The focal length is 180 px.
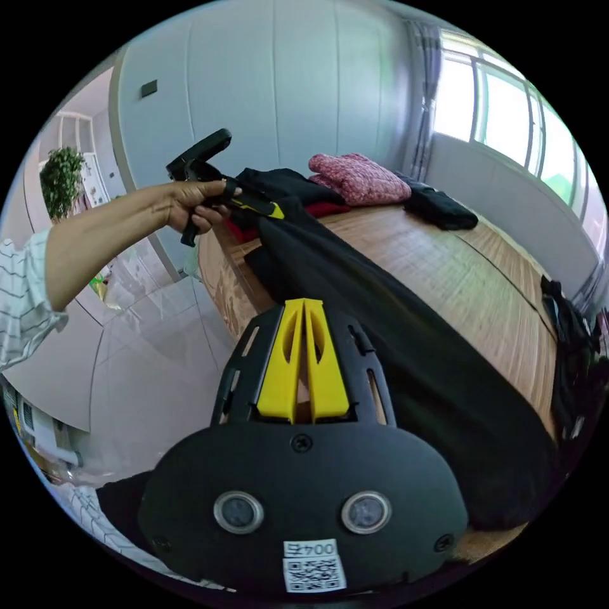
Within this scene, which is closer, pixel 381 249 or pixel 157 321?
pixel 381 249

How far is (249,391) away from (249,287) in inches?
15.24

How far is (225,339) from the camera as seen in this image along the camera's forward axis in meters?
1.196

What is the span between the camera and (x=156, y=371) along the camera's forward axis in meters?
1.005

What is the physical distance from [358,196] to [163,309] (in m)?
1.749

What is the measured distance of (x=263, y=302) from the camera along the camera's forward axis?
1.279 feet

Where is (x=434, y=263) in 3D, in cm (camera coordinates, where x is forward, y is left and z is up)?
(48.7, -44.1, 15.5)

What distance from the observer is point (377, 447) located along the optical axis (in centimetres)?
4.2

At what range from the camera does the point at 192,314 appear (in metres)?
1.326

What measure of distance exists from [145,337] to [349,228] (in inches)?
67.57

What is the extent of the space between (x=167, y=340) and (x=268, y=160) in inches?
68.86

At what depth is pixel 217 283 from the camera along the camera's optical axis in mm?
572

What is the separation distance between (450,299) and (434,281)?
0.073m

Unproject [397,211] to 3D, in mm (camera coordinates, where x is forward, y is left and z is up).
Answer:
(748, -479, 499)

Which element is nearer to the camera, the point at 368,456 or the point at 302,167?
the point at 368,456

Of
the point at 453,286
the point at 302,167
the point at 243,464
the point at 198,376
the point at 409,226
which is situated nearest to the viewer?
the point at 243,464

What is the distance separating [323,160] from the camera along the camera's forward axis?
674mm

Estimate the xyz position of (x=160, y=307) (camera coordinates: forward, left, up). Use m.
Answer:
(1.364, 1.345, 0.020)

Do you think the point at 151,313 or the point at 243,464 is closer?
the point at 243,464

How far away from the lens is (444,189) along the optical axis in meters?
1.607

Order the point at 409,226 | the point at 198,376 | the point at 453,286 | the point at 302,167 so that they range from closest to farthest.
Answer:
the point at 453,286 < the point at 409,226 < the point at 198,376 < the point at 302,167

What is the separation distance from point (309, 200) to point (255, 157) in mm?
1139

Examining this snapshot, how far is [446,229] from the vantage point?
66.6 cm
